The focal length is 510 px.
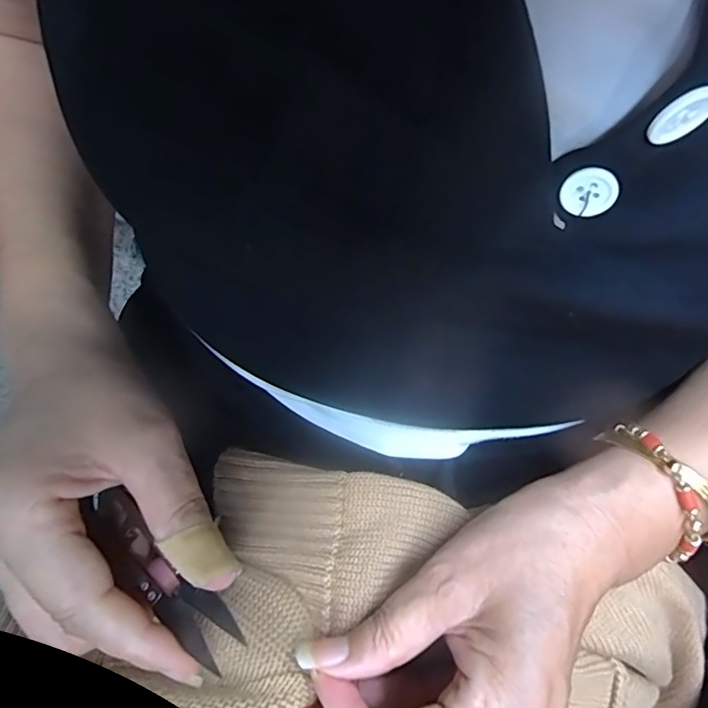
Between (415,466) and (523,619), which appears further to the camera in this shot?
(415,466)

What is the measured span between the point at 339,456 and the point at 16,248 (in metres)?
0.174

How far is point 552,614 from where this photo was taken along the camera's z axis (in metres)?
0.170

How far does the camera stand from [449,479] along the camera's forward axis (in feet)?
0.788

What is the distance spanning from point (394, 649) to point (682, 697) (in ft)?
0.705

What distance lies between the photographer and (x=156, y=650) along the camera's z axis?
16.8 cm

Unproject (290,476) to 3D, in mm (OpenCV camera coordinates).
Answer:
(-30, 58, 241)

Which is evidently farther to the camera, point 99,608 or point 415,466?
point 415,466

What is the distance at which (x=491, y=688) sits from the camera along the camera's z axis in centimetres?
15.8

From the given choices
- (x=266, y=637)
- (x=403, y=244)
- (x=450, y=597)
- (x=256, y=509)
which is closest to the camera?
(x=403, y=244)

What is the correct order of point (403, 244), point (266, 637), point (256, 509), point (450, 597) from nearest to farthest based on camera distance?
1. point (403, 244)
2. point (450, 597)
3. point (266, 637)
4. point (256, 509)

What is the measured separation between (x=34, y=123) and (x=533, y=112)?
0.236 metres

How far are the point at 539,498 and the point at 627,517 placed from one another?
33 mm

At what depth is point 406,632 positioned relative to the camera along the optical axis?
18.1 centimetres

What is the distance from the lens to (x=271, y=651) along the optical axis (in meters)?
0.195

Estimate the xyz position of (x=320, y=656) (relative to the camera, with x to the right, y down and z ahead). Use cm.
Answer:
(-1.2, 11.0, 18.4)

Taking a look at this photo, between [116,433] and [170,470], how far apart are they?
0.023 m

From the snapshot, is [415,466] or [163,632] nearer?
[163,632]

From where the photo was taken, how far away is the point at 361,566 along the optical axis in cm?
21.2

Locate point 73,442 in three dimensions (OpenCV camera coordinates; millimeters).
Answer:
(-97, 31, 175)

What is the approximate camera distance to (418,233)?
0.492 ft

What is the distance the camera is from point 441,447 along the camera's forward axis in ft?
0.774
